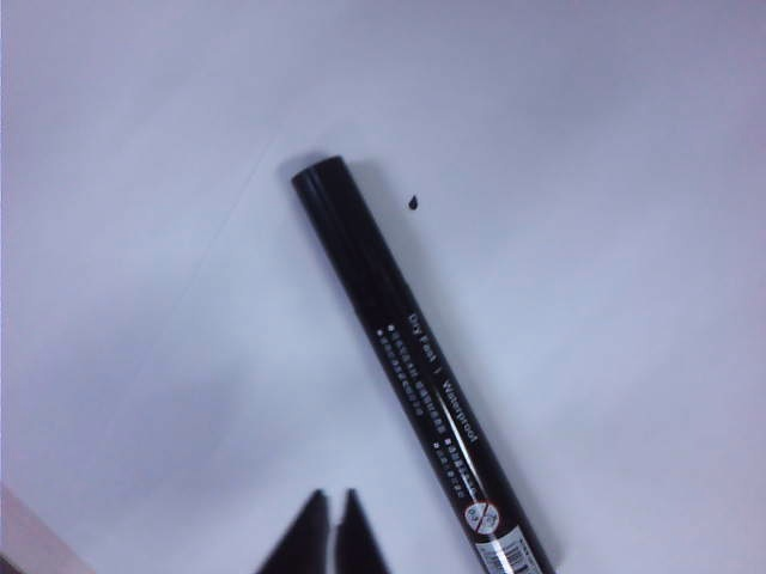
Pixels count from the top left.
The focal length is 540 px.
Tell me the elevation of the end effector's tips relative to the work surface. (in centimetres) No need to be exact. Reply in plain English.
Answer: To bring its tips level with the work surface, the hand must descend 6 centimeters.
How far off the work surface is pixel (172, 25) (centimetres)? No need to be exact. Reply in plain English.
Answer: Pixel (172, 25) is 0 centimeters above the work surface.
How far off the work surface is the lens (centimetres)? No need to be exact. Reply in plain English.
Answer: The lens's height over the work surface is 15 centimeters.
